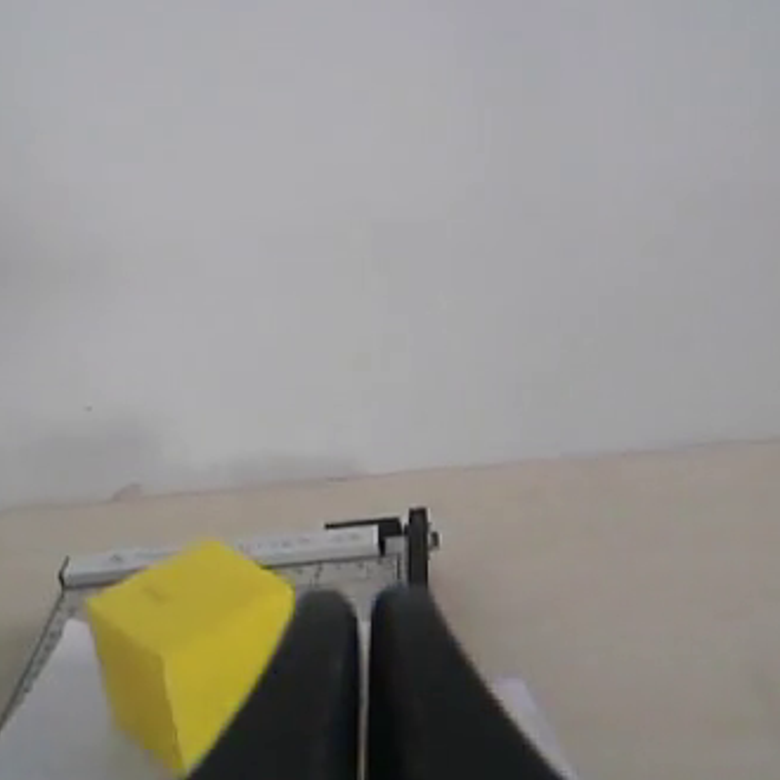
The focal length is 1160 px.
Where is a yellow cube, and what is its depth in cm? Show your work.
Position in the image: (190, 627)
Endpoints: (117, 721), (238, 552)
Span in pixels = sqrt((238 - 117)^2 + (721 - 552)^2) = 208 px
Physical span ≈ 8.4 cm
Depth = focal length * physical span / span in pixels = 1160 * 8.4 / 208 = 46.8 cm
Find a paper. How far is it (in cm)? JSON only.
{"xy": [57, 741], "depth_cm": 48.6}
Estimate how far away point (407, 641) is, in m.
0.102
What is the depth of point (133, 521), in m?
0.737
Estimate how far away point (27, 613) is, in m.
0.651
